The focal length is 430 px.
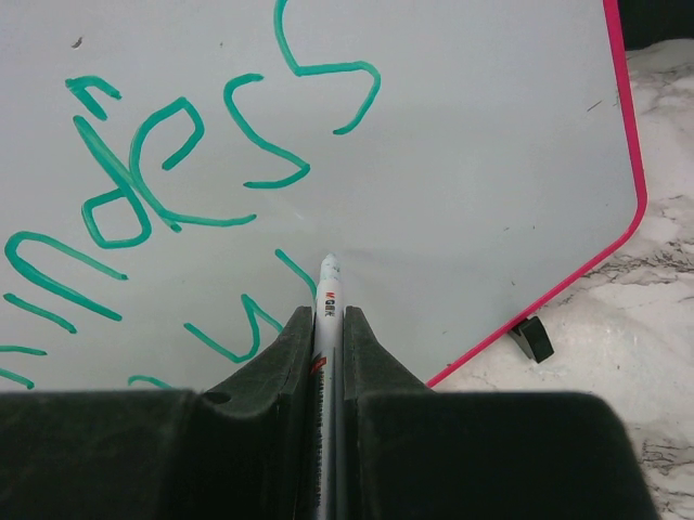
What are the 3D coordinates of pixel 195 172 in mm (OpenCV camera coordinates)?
(-57, -33, 156)

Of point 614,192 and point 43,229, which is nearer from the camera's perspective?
point 43,229

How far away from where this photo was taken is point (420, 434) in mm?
34

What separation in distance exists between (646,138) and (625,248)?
0.272 feet

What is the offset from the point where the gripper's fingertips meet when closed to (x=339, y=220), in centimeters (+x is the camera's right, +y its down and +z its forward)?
(0.2, -3.8, 3.6)

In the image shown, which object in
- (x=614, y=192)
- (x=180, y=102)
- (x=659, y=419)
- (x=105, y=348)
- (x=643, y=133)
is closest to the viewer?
(x=180, y=102)

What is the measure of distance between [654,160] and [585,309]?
116mm

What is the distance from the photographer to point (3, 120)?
5.13 inches

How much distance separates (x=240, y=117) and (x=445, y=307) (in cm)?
14.4

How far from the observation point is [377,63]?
0.521 feet

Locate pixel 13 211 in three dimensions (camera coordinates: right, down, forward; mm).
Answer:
(-114, -17, 143)

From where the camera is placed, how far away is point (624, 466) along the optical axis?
32 mm

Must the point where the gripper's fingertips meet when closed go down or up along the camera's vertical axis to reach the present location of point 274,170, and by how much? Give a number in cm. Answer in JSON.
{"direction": "up", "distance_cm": 5.5}

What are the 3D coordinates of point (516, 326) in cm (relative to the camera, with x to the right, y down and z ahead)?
(10.3, 4.0, 26.3)

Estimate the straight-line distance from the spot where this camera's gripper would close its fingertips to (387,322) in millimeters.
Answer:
80

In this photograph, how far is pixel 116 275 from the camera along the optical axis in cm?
16.5

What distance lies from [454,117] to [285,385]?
0.462ft

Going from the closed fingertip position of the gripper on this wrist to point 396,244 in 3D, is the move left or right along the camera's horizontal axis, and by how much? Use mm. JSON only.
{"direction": "right", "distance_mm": 28}

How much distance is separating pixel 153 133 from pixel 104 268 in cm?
5.6

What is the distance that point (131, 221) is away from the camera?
15.7 cm

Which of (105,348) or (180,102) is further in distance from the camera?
(105,348)

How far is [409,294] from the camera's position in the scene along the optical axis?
22.0 centimetres

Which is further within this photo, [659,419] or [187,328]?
[659,419]

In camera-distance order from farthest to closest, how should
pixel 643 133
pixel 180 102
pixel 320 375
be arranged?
pixel 643 133 → pixel 180 102 → pixel 320 375

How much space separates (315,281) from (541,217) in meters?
0.125

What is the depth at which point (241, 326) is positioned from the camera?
0.641 feet

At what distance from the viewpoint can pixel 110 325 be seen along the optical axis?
0.571 feet
